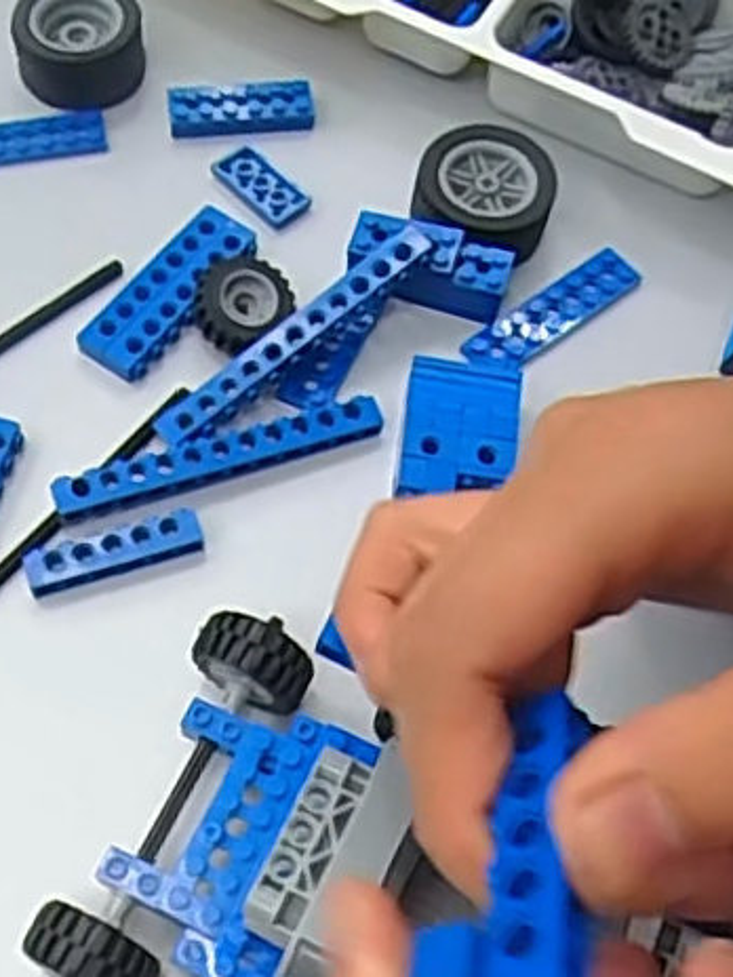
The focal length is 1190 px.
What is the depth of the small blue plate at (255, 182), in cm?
38.8
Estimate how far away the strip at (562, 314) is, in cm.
36.9
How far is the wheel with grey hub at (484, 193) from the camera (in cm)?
37.3
